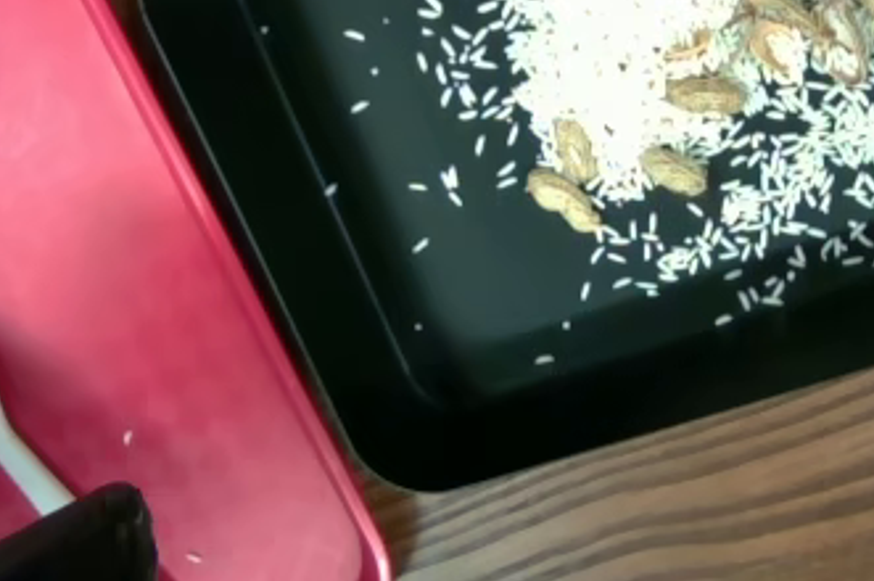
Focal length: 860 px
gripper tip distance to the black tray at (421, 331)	8.0 inches
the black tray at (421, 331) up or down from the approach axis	down
